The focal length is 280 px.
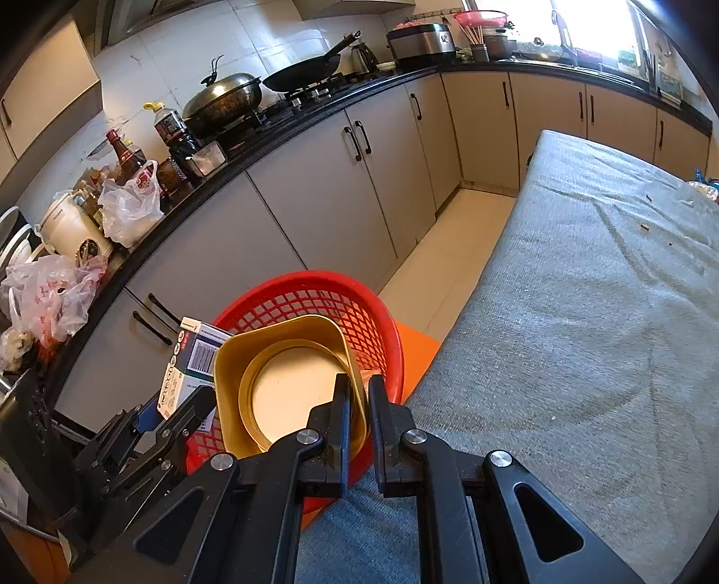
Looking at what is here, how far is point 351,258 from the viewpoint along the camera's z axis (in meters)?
0.969

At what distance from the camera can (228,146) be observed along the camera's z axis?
649 millimetres

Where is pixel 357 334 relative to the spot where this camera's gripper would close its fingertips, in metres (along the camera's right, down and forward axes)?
(0.001, -0.016, 0.100)

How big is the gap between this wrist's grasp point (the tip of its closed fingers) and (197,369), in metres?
0.112

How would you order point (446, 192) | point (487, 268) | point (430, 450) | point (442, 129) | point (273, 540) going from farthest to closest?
1. point (446, 192)
2. point (442, 129)
3. point (487, 268)
4. point (430, 450)
5. point (273, 540)

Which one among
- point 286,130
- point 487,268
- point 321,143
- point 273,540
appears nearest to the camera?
point 273,540

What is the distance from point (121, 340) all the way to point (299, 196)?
0.599m

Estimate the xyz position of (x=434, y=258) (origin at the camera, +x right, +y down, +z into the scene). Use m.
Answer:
(0.366, -0.235, 1.211)

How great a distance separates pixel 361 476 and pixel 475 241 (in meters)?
1.282

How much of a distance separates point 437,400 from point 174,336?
25.41 inches

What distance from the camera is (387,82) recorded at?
0.762 m

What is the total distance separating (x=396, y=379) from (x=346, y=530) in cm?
9.3

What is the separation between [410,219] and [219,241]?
0.853 metres

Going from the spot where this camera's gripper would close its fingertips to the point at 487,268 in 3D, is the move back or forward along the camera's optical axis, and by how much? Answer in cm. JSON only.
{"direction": "forward", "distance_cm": 5.9}

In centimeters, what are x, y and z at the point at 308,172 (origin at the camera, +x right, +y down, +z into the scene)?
(-13.0, -38.7, 70.3)

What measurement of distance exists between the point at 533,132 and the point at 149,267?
1.561m

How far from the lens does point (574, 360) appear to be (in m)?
0.125

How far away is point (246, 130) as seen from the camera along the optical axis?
70.9cm

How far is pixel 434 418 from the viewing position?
0.138 meters

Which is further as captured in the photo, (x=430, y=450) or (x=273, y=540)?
(x=430, y=450)

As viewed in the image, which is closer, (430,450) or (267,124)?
(430,450)

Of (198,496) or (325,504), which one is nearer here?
(198,496)

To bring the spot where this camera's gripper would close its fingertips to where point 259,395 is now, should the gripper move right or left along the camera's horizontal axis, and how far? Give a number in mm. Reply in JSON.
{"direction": "left", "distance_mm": 47}

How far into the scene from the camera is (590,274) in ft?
0.495

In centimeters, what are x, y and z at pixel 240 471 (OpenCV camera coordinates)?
(-3.2, 4.6, 6.3)

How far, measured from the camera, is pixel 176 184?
2.175 feet

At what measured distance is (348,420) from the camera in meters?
0.088
